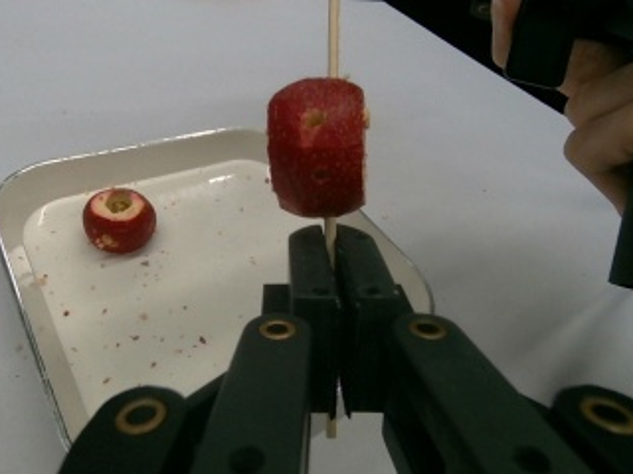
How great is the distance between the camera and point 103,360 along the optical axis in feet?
0.475

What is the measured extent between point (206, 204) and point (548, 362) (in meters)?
0.179

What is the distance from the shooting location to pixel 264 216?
219mm

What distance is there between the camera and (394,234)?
0.796 feet

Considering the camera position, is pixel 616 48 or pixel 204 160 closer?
pixel 616 48

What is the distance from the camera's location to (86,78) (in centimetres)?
26.7

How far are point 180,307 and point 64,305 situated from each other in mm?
43

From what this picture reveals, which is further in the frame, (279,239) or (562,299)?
(562,299)

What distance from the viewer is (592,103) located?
13.6 centimetres

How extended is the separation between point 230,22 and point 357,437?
37.6 cm

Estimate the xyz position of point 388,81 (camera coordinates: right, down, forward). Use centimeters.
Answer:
(6.4, -14.0, 39.0)

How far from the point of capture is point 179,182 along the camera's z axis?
21.8cm

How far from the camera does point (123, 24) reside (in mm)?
335

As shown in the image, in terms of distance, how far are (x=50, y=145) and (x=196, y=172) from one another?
79mm

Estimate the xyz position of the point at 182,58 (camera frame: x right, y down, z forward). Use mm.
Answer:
(-103, -138, 320)

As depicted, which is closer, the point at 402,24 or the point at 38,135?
the point at 38,135

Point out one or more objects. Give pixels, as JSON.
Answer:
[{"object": "stick", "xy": [333, 38]}]

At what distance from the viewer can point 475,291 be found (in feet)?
0.748
